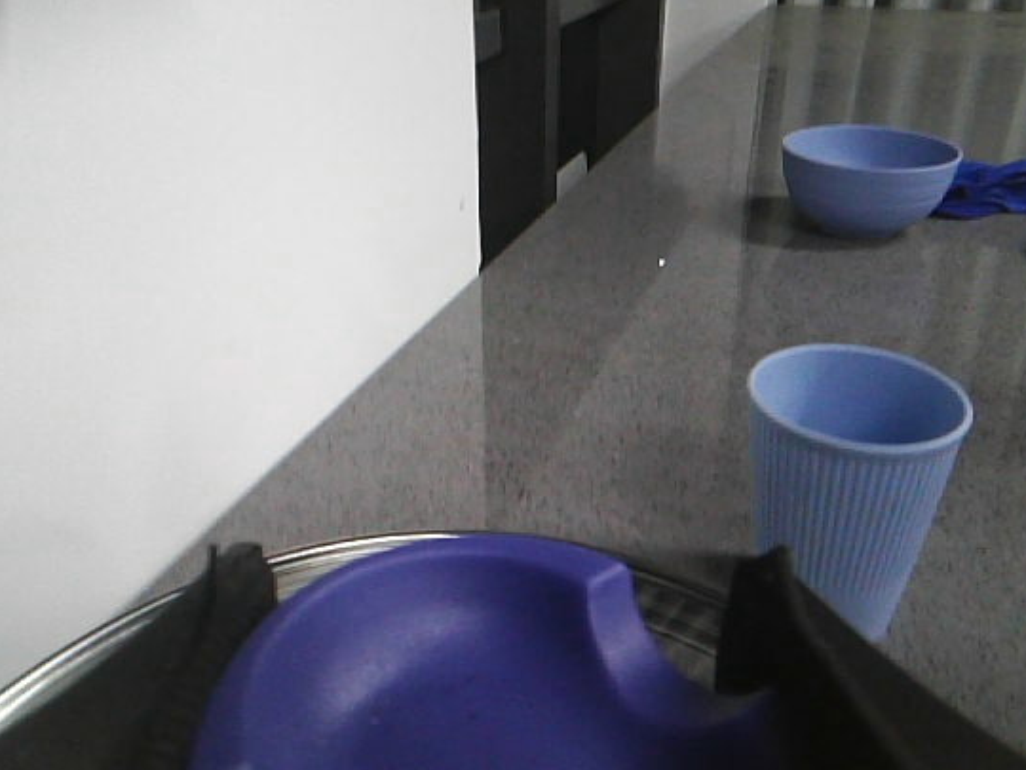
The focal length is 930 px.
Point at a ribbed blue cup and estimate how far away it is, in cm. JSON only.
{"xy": [854, 476], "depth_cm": 34.2}
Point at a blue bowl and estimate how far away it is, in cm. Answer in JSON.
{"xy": [869, 179], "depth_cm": 74.5}
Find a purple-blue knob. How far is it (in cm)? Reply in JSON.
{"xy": [470, 712], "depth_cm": 10.2}
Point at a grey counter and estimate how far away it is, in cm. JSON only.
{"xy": [601, 352], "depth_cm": 62.9}
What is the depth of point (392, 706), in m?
0.101
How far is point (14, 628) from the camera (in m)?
0.356
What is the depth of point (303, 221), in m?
0.493
